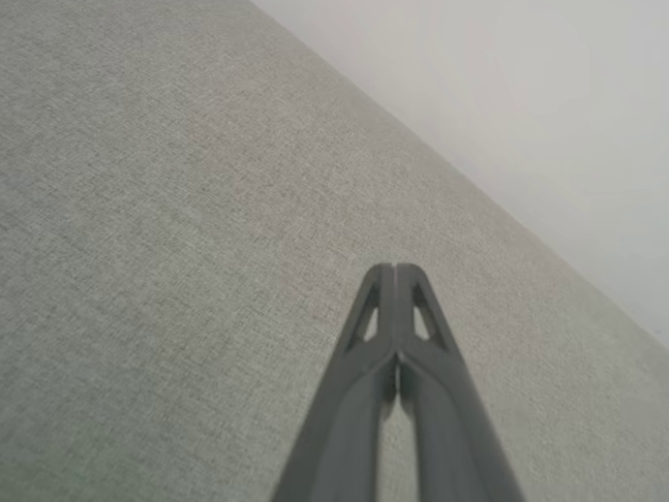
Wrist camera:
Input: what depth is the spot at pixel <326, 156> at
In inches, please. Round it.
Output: 11 inches.
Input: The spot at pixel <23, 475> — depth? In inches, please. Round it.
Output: 6 inches.
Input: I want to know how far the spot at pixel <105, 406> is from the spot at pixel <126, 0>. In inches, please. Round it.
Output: 10 inches.
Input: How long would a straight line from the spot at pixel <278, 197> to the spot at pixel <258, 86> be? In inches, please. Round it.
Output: 4 inches.
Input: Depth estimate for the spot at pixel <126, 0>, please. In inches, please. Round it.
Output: 12 inches.
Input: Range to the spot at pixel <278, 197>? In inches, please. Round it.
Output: 10 inches.
